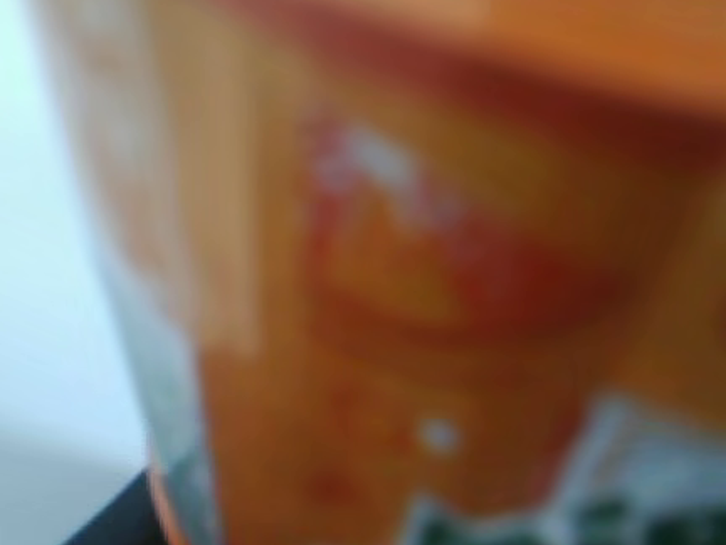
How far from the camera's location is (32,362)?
0.205 meters

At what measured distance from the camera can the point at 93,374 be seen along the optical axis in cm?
20.4

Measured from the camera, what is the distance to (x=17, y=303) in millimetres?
215

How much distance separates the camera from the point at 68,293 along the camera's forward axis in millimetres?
219

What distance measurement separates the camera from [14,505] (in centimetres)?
18.2

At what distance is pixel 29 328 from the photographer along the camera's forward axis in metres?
0.211

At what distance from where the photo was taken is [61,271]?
223 mm

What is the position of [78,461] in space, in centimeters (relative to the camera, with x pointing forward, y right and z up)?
(19.0, -6.4, -4.3)

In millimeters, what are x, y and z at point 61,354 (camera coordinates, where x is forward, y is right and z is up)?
(207, -74, -20)

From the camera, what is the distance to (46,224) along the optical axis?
233 mm

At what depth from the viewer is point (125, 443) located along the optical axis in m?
0.194

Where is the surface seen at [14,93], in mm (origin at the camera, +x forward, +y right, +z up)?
(266, -110, 57)
